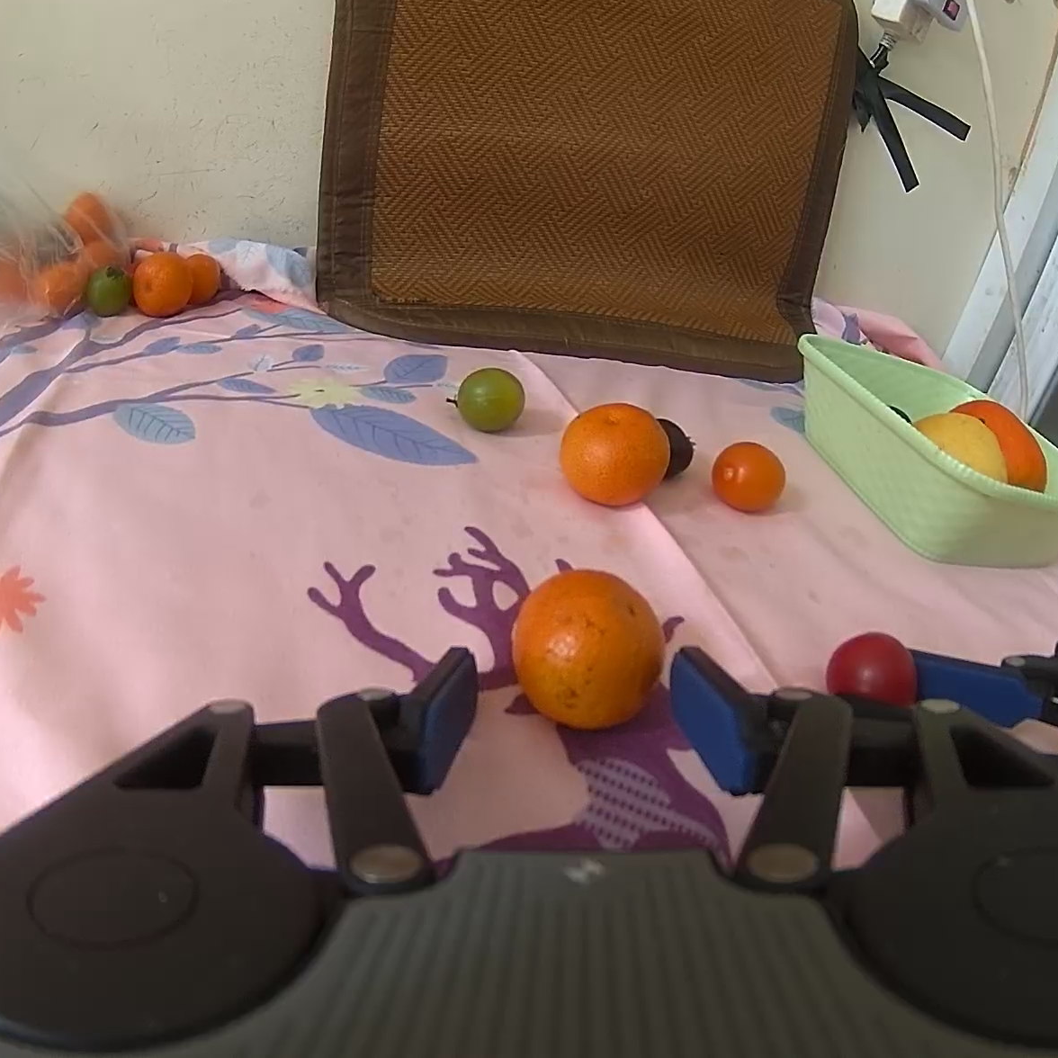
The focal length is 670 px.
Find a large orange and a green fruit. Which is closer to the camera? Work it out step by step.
Large orange: pixel (585, 633), depth ≈ 14.4 cm
Green fruit: pixel (489, 398), depth ≈ 26.4 cm
Comparison: 14.4 < 26.4
Closer to the camera: large orange
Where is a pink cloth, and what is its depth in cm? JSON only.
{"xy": [120, 524], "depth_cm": 16.8}
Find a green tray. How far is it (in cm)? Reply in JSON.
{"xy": [950, 511], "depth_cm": 26.1}
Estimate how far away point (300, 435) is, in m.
0.235
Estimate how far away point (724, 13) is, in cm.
36.0
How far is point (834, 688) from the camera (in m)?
0.179
